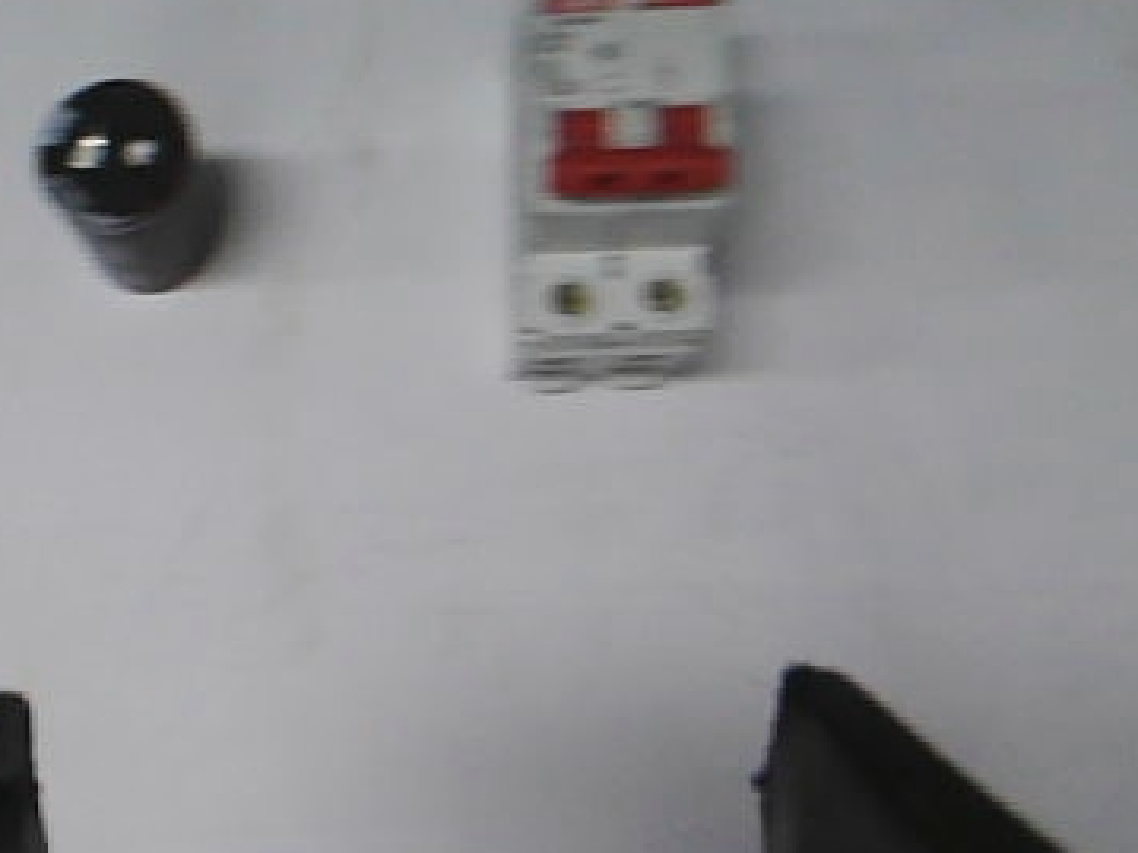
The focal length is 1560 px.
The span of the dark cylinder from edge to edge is 0.028 metres.
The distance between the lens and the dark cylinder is 0.295 metres.
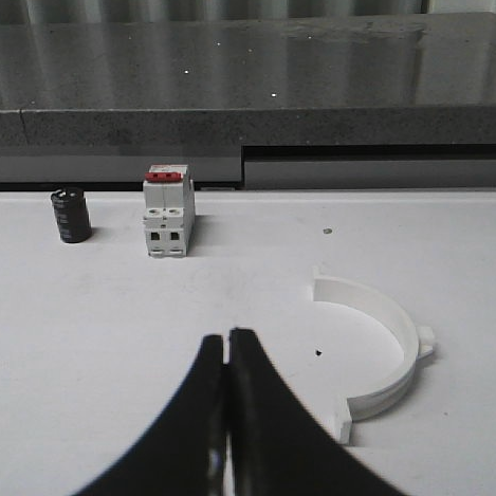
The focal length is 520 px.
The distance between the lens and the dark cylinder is 0.475 metres.
